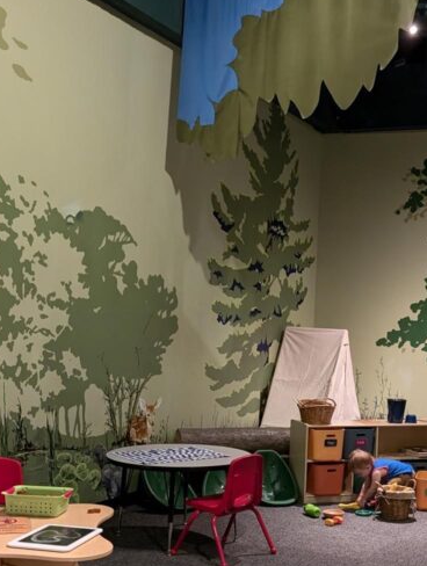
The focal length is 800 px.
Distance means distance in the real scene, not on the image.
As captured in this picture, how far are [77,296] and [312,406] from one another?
2.00m

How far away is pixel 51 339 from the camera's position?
5211mm

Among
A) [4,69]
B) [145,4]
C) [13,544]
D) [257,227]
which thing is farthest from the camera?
[257,227]

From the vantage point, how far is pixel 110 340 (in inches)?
224

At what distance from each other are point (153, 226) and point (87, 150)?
2.75ft

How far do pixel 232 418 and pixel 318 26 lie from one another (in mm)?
3388

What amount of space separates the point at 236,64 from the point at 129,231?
53.1 inches

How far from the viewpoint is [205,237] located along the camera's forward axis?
6.68 meters

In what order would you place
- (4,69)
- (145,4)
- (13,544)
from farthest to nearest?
(145,4) → (4,69) → (13,544)

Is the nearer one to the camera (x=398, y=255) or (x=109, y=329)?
(x=109, y=329)

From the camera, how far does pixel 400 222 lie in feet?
25.1

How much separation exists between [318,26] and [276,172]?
2532mm

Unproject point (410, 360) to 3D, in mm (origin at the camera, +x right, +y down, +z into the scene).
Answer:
(1867, 728, 7485)

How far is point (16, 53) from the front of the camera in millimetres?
4992

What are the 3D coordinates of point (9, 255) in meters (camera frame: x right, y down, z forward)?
(-1.19, -0.15, 4.92)

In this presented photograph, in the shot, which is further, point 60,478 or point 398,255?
point 398,255

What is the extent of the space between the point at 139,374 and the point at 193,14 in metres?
2.61

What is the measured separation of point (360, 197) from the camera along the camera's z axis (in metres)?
7.91

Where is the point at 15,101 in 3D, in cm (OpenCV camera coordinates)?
(-114, -104, 499)

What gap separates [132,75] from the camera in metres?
5.87

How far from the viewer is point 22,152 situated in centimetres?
503

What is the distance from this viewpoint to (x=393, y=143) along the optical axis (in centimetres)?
775

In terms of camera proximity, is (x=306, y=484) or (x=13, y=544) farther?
(x=306, y=484)
